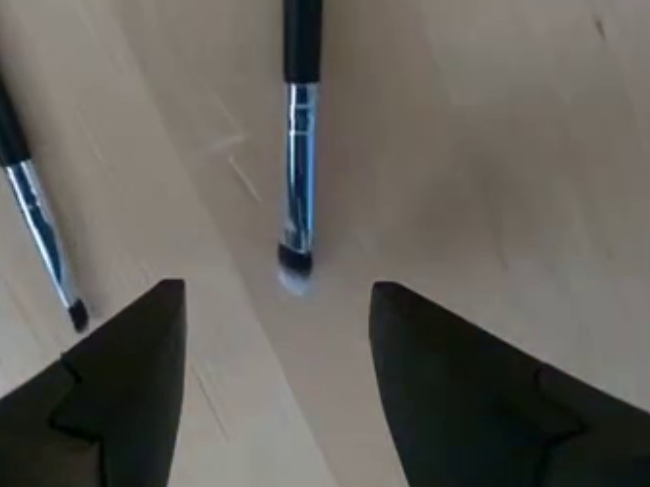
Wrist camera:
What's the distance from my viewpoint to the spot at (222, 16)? about 103 millimetres
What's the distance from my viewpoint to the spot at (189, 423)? about 137 millimetres
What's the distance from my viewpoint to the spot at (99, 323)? about 127 millimetres
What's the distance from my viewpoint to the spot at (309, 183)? about 114 millimetres
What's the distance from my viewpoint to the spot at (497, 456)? about 72 millimetres
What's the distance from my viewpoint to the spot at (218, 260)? about 121 millimetres
